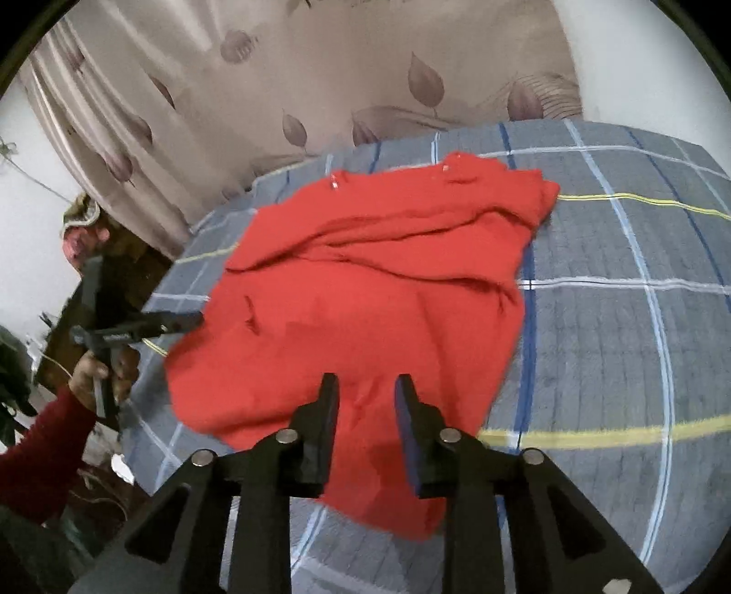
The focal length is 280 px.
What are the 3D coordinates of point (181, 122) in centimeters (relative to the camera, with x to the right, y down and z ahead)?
(-42.7, -43.7, 44.1)

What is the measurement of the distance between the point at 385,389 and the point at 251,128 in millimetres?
585

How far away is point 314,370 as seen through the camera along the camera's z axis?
0.631 feet

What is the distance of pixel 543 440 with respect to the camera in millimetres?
117

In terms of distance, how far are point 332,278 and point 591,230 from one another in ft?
0.793

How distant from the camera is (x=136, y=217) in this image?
81.6 centimetres

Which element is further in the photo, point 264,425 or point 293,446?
point 264,425

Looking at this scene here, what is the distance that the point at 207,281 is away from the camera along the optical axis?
427mm

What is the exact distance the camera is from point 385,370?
0.178 meters

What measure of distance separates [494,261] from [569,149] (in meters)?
0.238

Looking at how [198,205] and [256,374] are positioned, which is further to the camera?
[198,205]

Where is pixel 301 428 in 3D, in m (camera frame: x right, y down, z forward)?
(-0.021, 0.039, 0.085)

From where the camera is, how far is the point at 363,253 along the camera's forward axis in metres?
0.252

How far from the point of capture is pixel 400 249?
0.780 ft

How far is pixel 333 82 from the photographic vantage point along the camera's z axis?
0.347 meters

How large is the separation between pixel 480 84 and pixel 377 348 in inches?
15.37

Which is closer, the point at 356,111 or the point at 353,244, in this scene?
the point at 353,244

